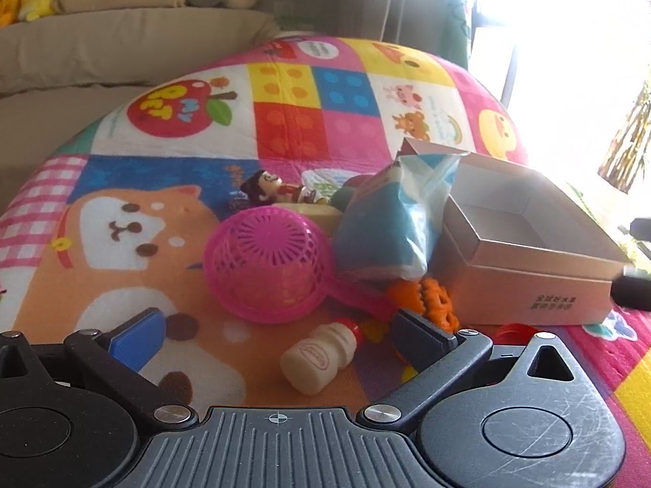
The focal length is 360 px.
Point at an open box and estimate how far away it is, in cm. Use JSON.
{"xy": [528, 285], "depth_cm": 19.6}
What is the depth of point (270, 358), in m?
0.185
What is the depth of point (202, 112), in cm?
42.3
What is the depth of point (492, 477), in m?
0.038
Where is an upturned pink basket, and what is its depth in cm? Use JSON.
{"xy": [266, 265], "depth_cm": 19.1}
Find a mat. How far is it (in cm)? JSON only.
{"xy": [94, 253], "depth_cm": 23.5}
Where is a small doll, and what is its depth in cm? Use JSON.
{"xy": [270, 191], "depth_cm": 30.6}
